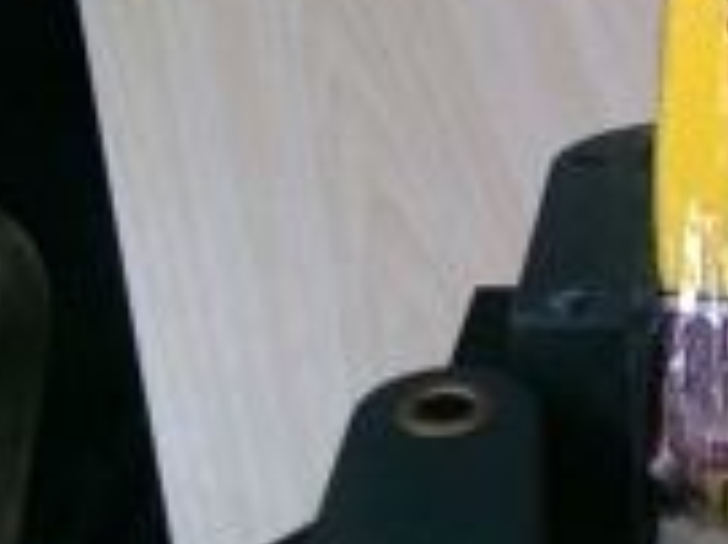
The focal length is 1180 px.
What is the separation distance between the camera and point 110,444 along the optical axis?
431 mm

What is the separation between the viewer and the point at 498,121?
334 mm

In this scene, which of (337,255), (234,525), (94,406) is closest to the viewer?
(234,525)

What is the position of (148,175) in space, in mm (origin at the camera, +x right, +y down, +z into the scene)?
(-58, -28, 355)

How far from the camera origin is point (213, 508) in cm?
30.9

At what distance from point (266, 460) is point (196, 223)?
7.2 cm

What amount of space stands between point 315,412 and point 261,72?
4.22 inches

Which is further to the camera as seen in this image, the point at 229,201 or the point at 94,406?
the point at 94,406

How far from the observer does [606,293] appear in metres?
0.077

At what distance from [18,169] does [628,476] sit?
1.421 ft

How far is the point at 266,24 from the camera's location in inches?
14.49

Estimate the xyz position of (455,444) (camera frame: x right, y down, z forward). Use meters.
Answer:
(0.005, 0.010, 0.069)

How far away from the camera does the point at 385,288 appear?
321 mm

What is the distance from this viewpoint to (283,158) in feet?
1.135

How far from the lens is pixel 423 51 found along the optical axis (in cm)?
35.1

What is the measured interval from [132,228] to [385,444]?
28.6cm

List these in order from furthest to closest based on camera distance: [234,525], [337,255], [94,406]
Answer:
[94,406]
[337,255]
[234,525]

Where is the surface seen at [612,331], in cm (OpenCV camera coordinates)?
(1.5, 0.4, 7.3)

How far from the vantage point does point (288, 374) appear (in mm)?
318

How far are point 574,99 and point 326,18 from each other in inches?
3.26
